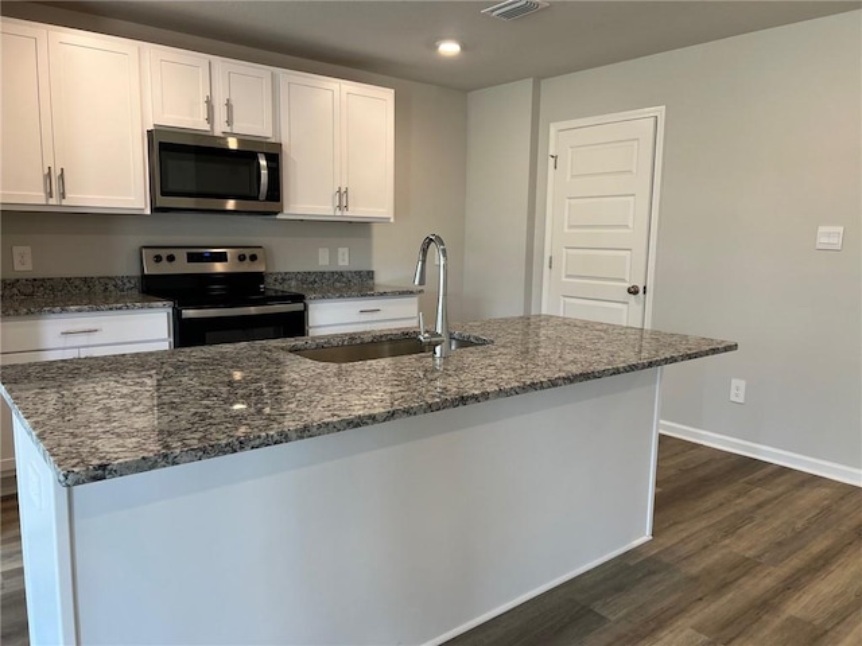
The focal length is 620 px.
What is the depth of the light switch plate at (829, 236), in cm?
318.0
